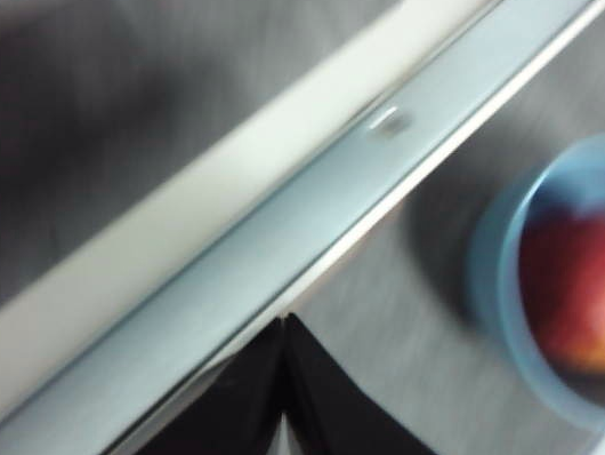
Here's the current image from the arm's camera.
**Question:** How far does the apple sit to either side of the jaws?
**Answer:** right 12.5 centimeters

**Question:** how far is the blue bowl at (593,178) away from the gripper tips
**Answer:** around 19.7 centimeters

